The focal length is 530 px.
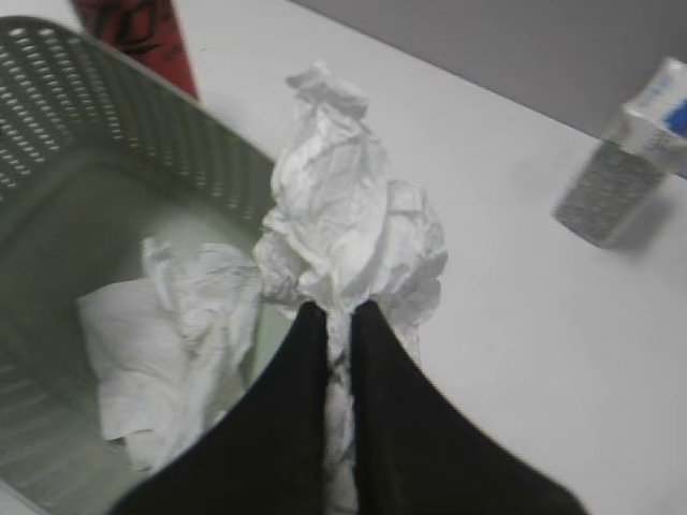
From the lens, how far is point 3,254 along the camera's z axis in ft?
1.099

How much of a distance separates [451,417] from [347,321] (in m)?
0.041

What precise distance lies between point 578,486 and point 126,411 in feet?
0.809

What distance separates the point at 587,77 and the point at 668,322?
0.658ft

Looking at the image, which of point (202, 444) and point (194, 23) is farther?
point (194, 23)

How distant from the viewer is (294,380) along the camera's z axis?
0.086 m

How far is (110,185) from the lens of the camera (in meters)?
0.363

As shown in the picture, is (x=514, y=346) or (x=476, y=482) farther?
(x=514, y=346)

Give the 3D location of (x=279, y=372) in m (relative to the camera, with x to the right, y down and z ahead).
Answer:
(-0.011, 0.023, 0.088)

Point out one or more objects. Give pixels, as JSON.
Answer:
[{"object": "held wad", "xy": [350, 231]}]

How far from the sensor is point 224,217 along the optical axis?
0.359m

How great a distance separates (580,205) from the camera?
0.366 meters

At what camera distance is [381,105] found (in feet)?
1.369

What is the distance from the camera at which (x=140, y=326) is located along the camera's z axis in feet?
1.051

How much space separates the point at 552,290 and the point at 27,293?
328mm

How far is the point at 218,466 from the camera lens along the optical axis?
6.4 centimetres

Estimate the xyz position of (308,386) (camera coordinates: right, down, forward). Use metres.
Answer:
(-0.006, 0.024, 0.084)

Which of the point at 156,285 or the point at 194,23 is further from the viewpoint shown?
the point at 194,23
